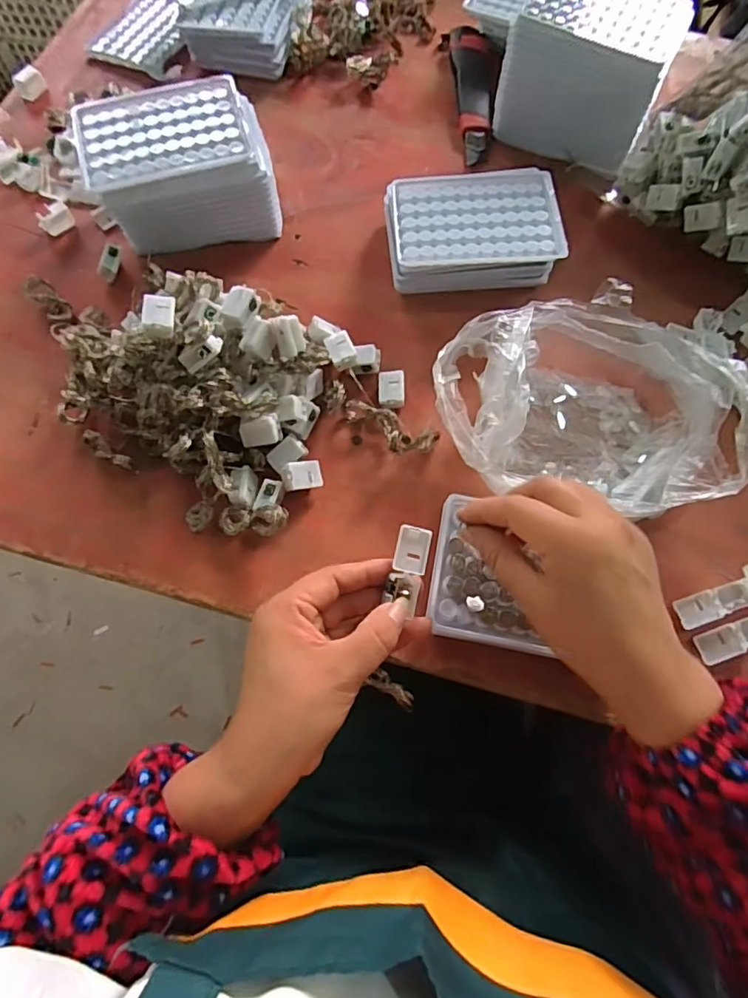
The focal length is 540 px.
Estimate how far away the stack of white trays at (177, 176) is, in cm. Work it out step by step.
Edge pixels: (87, 190), (269, 152)
True size across the line of sight ≈ 15.6 cm
Size in the image = √((269 - 87)² + (190 - 152)²) = 186 px
Distance from the camera = focal length × true size / size in the image = 540 × 15.6 / 186 = 45.3 cm
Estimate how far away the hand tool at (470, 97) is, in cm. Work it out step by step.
Edge pixels: (452, 29), (480, 162)
True size across the line of sight ≈ 13.3 cm
Size in the image = √((480 - 452)² + (162 - 29)²) = 136 px
Distance from the camera = focal length × true size / size in the image = 540 × 13.3 / 136 = 52.8 cm
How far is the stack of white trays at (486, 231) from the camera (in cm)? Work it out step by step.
Edge pixels: (387, 240), (563, 225)
True size across the line of sight ≈ 14.6 cm
Size in the image = √((563 - 387)² + (240 - 225)²) = 177 px
Distance from the camera = focal length × true size / size in the image = 540 × 14.6 / 177 = 44.5 cm
